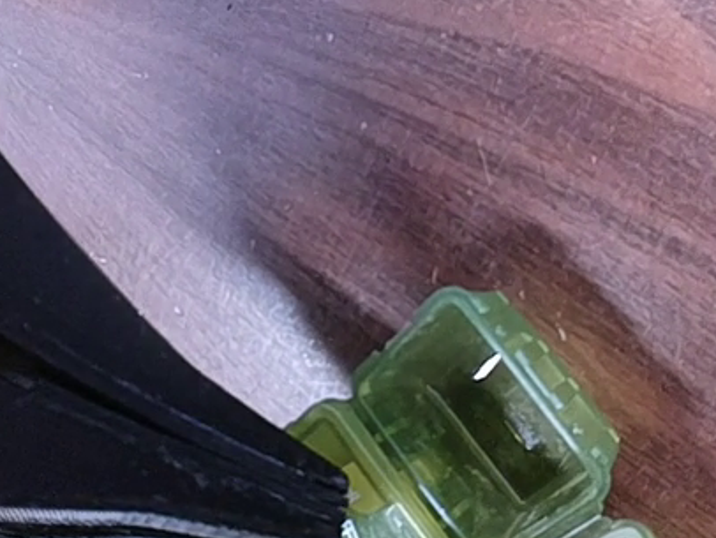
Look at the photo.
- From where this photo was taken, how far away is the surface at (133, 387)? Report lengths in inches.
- 2.7 inches or so.
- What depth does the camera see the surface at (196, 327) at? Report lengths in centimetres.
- I'd say 14.9 centimetres.
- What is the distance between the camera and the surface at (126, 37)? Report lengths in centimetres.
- 16.5 centimetres or so.
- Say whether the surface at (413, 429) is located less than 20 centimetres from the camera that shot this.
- yep
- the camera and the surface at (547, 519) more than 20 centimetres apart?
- nope
